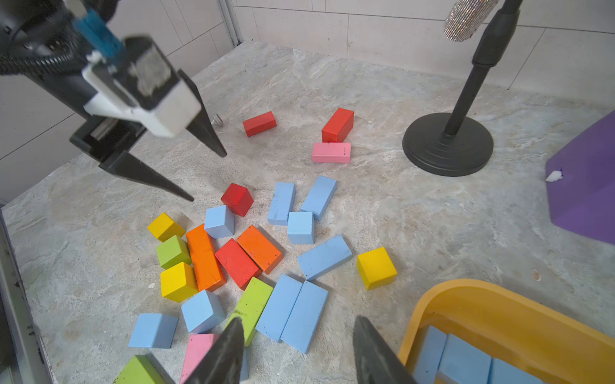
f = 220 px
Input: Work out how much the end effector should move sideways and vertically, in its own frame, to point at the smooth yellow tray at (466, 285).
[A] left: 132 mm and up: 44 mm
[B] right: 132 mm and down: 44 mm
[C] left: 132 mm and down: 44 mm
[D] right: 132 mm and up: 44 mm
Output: [B] right: 132 mm and down: 44 mm
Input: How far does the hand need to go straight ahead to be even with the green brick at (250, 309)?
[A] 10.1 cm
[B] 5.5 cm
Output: [A] 10.1 cm
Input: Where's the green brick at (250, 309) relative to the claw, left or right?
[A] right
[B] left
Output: [B] left
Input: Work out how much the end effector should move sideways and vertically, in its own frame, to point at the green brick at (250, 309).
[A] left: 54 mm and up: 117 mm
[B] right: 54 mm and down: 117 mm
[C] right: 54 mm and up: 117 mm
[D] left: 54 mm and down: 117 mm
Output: [D] left: 54 mm and down: 117 mm
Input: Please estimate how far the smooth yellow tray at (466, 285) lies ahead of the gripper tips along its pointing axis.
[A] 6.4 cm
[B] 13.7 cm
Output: [A] 6.4 cm
